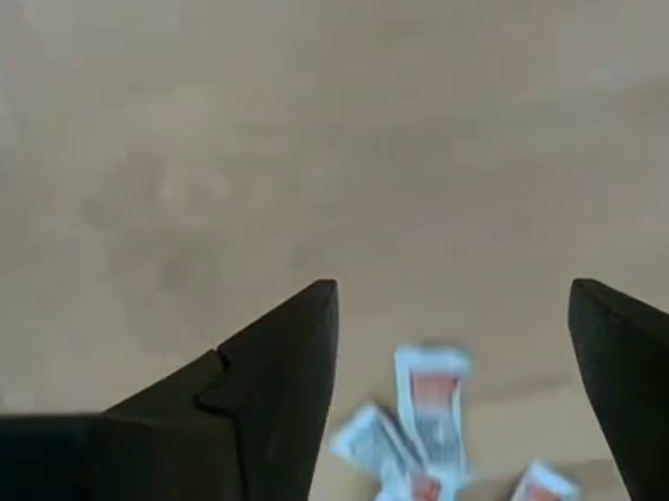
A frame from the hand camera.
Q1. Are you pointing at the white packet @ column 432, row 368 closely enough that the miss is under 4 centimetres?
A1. No.

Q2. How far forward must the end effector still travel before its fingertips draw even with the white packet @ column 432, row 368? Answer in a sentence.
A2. To be level with the white packet @ column 432, row 368, the gripper must still advance 81 millimetres.

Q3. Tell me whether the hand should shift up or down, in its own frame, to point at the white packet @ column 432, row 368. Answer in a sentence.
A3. To aim directly at the white packet @ column 432, row 368, the end effector must shift, in its own frame, down.

